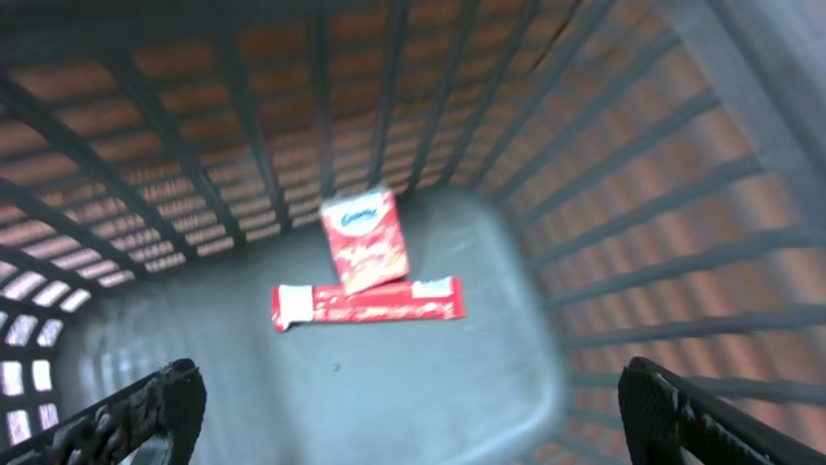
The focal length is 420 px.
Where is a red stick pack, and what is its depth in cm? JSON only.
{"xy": [411, 299], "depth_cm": 34.5}
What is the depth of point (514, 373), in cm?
34.7
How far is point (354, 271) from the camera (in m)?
0.322
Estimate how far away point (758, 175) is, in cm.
17.7
